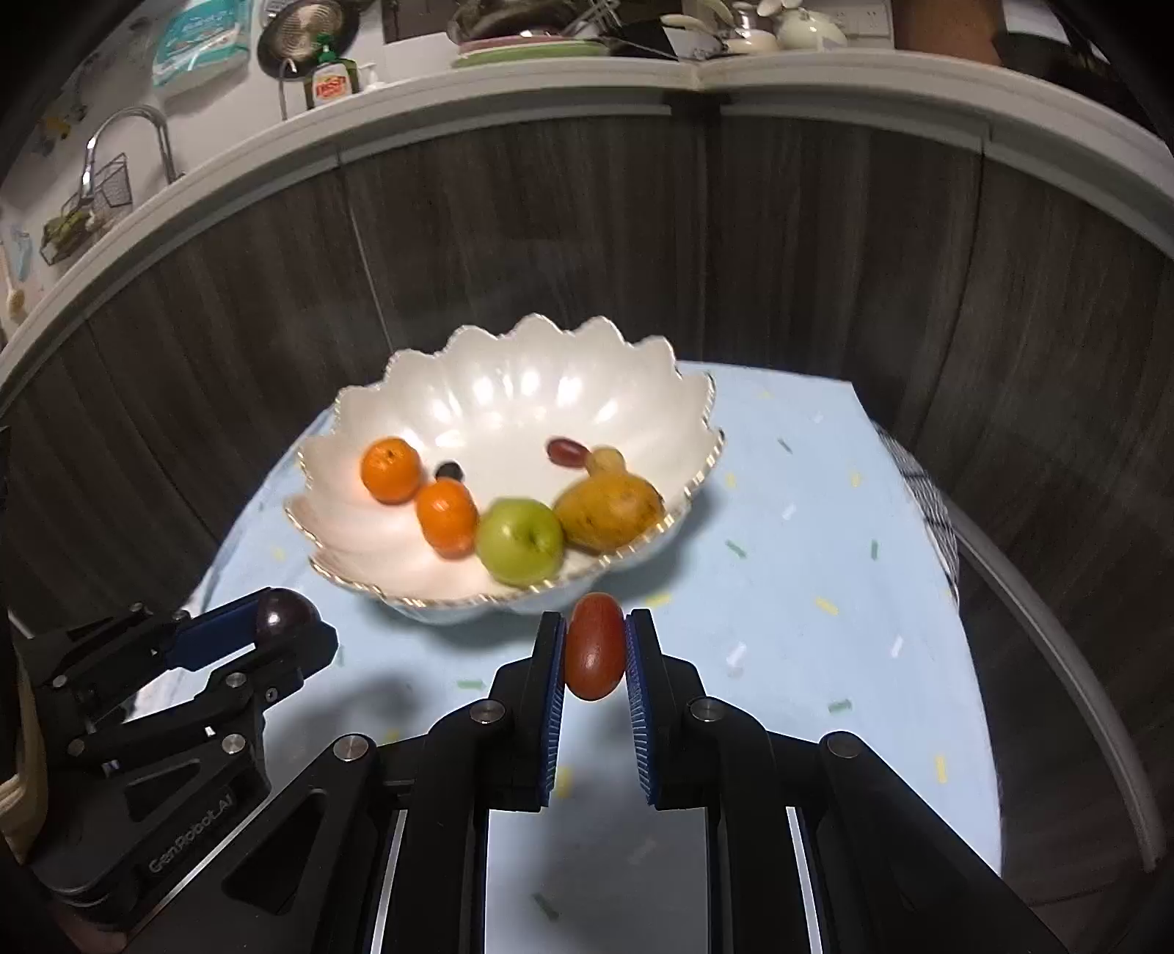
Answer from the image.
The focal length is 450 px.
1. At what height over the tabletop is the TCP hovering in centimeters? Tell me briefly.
The drop is 9.6 cm.
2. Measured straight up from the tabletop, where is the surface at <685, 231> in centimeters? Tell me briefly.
Its height is 8.5 cm.
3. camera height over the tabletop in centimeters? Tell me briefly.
The camera is at 21.4 cm.
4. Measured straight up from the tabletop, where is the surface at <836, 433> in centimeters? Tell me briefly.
It's 0.0 cm up.
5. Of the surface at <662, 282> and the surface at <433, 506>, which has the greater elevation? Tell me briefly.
The surface at <433, 506> is higher.
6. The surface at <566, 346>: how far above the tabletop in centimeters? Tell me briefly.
Its height is 5.1 cm.
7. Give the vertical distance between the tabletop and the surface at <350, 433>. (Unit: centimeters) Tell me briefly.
Its height is 5.3 cm.
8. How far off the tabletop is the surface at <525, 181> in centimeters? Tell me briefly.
Its height is 18.2 cm.
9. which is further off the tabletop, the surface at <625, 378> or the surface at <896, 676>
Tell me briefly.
The surface at <625, 378> is higher.
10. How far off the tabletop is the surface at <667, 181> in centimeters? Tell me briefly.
It's 16.0 cm up.
